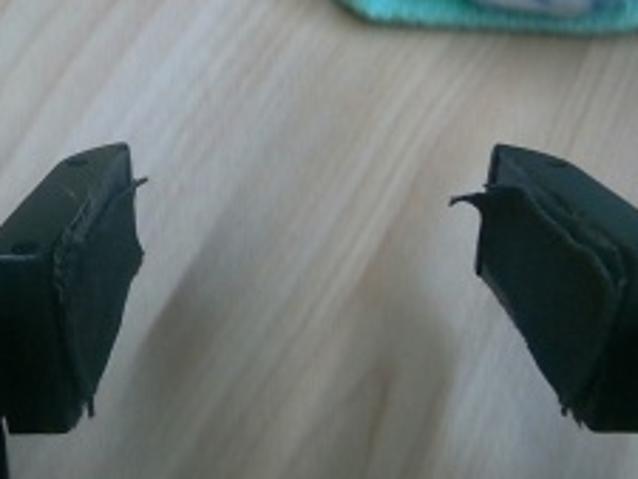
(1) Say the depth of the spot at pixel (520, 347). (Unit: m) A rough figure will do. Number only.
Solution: 0.12
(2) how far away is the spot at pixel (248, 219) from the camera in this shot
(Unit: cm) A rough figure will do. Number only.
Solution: 12
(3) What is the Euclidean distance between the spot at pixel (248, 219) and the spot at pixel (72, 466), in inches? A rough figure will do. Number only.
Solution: 2
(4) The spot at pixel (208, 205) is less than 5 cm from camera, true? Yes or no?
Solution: No
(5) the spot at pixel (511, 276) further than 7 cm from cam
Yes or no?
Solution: Yes
